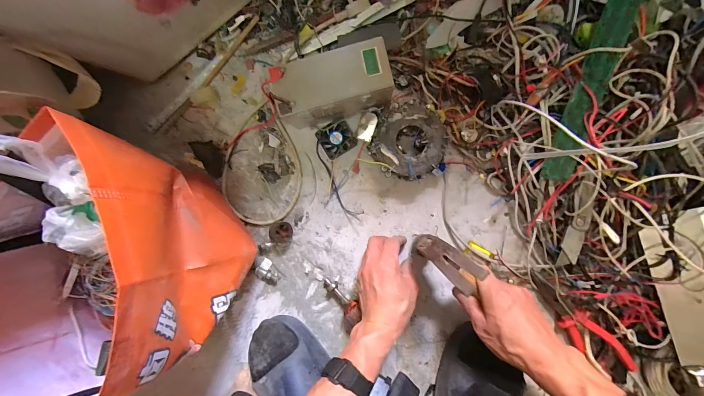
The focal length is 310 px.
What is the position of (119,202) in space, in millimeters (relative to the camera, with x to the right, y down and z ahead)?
(-214, 4, 286)

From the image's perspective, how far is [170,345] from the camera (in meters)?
0.322

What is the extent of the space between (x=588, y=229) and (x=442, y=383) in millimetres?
307

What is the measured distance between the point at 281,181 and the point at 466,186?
0.942ft

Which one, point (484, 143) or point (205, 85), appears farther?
point (205, 85)

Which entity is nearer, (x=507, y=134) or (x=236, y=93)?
(x=507, y=134)

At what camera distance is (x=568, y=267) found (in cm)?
44.9

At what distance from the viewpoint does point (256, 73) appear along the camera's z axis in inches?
19.48

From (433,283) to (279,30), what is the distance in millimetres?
461

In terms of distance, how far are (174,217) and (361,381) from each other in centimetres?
27.5

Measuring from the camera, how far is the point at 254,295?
1.678 ft

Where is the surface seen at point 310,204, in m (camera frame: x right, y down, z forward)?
(-0.066, 0.009, 0.490)

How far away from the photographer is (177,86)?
0.499 metres

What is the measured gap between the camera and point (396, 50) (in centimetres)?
44.4

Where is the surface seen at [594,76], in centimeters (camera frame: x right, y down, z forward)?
(30.5, -15.2, 39.0)

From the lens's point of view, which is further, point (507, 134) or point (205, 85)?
point (205, 85)

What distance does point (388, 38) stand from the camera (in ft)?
1.467

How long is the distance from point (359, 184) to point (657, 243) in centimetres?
41.9

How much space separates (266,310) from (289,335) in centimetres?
6.3

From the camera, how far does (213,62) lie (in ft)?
1.629

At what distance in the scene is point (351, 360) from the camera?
1.101ft
